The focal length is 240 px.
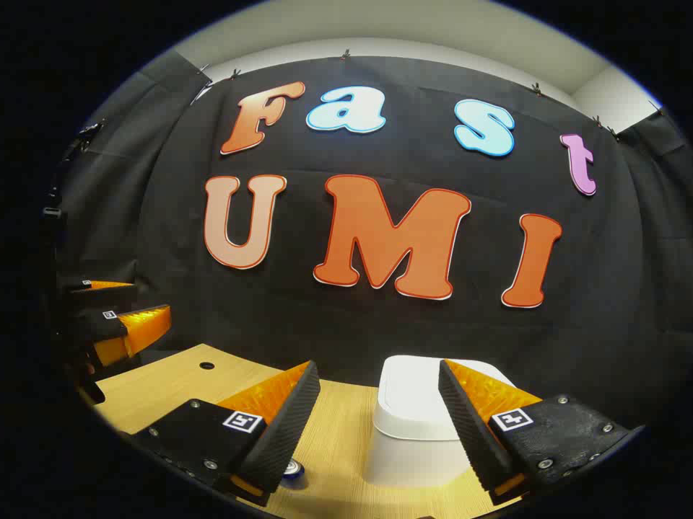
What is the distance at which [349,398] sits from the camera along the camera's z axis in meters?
0.530

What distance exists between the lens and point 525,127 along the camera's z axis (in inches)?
15.84

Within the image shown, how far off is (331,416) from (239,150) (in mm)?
842

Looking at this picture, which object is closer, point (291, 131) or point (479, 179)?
point (479, 179)

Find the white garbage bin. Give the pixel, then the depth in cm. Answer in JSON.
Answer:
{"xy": [417, 418], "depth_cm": 17.5}

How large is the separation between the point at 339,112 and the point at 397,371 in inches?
27.08

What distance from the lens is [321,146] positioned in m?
0.515

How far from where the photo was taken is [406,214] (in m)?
0.497

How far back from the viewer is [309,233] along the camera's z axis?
1.792ft

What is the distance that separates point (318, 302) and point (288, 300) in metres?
0.084

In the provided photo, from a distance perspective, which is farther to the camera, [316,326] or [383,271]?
[316,326]

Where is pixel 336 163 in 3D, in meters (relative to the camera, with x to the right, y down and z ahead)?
(-0.031, -0.263, 0.514)

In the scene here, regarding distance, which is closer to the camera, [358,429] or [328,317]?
[358,429]

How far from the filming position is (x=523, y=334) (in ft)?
1.628

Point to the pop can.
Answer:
(293,470)

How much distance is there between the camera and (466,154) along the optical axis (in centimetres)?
45.8

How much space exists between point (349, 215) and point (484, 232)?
32.6cm

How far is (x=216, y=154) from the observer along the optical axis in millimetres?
565

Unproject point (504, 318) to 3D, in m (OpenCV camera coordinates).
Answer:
(0.424, 0.181, 0.502)
